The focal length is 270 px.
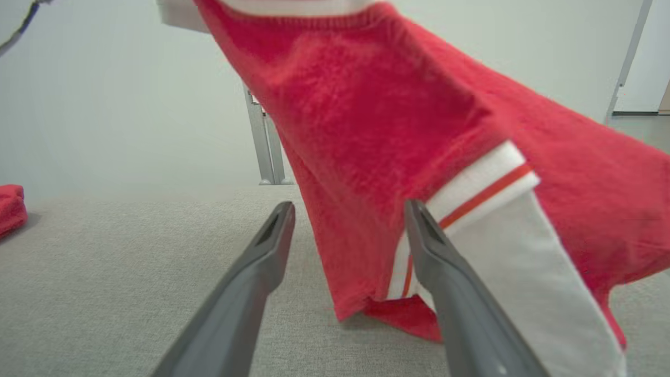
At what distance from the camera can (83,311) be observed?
26.1 centimetres

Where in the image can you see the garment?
[373, 111]

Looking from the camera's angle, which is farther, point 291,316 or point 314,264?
point 314,264

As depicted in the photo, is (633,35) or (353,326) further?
(633,35)

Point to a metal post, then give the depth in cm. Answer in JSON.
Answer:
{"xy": [262, 138], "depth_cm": 79.8}

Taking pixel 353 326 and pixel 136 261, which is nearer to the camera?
pixel 353 326

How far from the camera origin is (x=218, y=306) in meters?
0.07

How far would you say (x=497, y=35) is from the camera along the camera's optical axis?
0.67m

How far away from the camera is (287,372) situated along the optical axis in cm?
20.7

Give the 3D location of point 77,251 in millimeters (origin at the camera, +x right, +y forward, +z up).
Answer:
(-331, 344, -82)

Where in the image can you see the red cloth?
(4, 210)

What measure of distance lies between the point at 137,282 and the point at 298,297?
0.18 metres

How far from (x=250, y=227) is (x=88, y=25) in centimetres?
75.8

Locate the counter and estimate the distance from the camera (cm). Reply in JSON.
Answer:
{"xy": [95, 277], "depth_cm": 30.0}

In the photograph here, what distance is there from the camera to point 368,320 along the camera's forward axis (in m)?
0.24

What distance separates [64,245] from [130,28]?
0.60 m

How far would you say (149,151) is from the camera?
0.82 metres

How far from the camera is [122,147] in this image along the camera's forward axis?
2.661 feet

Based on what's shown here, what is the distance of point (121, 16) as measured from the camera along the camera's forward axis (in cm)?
66.2

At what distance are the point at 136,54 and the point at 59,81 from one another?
0.25 metres

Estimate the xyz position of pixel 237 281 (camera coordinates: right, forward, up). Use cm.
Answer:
(-2.6, 7.3, -2.5)
